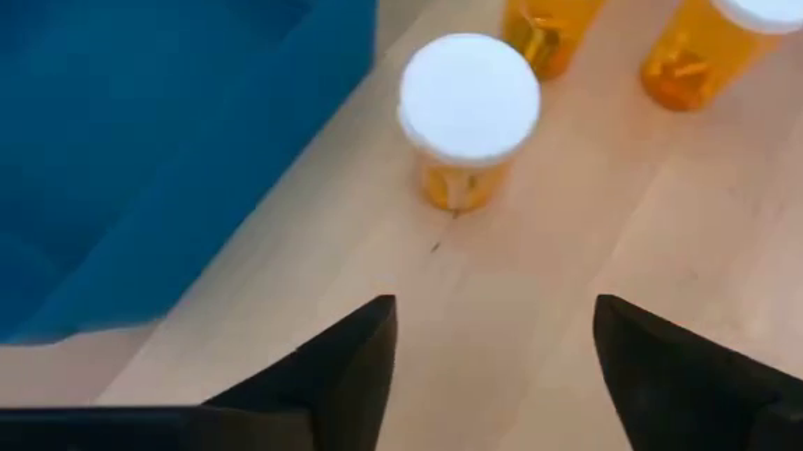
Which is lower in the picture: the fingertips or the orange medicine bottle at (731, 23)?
the fingertips
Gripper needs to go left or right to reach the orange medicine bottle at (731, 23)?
right
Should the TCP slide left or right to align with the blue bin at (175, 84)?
left
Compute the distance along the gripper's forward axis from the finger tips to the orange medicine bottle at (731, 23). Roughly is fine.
4 inches
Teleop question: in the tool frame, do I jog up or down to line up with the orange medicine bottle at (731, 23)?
up
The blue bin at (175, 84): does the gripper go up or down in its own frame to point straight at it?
up
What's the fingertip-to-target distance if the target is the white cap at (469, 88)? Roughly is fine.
3 inches
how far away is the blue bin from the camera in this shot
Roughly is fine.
9 inches
